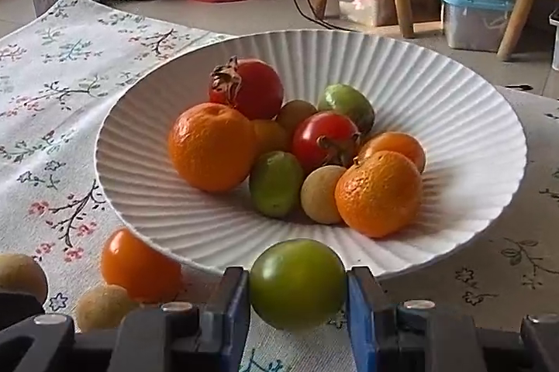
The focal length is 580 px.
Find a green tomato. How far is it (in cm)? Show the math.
Position in the image: (296, 284)
Edges: (297, 239), (297, 330)
Size in the image = 330 - 239 = 91 px
Physical size ~ 2.2 cm
Depth = focal length * physical size / size in the image = 580 * 2.2 / 91 = 14.0 cm
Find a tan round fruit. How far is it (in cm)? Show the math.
Position in the image: (323, 194)
Edges: (319, 223), (325, 165)
Size in the image = sqrt((325 - 319)**2 + (223 - 165)**2) = 58 px
Physical size ~ 2.6 cm
Depth = focal length * physical size / size in the image = 580 * 2.6 / 58 = 26.0 cm
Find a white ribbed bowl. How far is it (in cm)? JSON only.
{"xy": [464, 116], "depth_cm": 29.8}
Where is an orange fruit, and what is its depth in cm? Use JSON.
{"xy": [139, 263], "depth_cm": 22.9}
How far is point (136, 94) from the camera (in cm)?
30.8
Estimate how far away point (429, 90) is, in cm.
32.3
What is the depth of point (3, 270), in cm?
16.7
